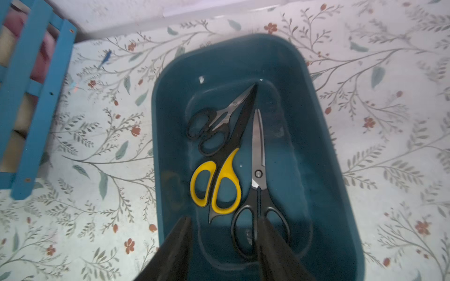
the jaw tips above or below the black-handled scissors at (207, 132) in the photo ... Below.
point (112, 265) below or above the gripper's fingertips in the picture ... Below.
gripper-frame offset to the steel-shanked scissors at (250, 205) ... 0.034 m right, then 0.069 m down, then 0.078 m forward.
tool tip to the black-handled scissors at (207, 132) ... 0.146 m.
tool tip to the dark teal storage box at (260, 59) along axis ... 0.159 m.
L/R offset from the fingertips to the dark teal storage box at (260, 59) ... 0.046 m right.
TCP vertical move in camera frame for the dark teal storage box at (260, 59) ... Up.
